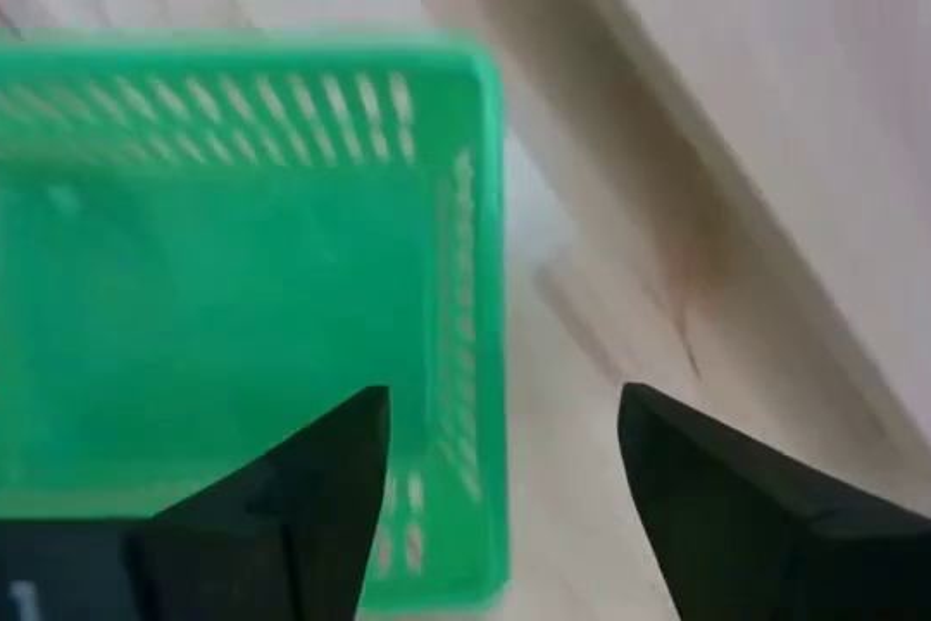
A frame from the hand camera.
**Along the gripper's forward direction, how far do the fingertips have left to the green basket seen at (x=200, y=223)?**
Around 2.7 in.

**What two moves in the plane normal to the approach direction would put the TCP in line with the green basket?**
Left by 3.3 in, up by 0.9 in.

